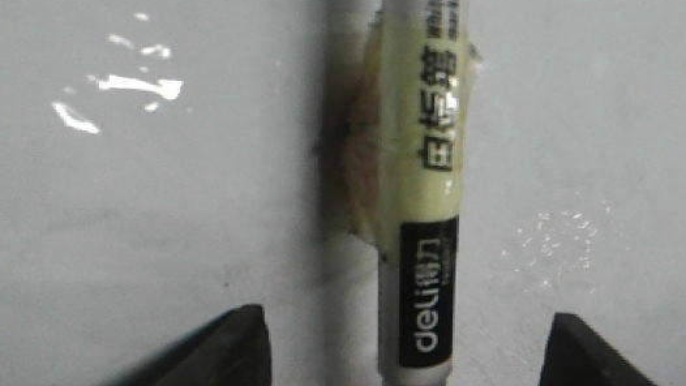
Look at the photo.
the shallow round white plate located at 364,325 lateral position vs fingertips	not in this picture
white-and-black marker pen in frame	yes
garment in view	no
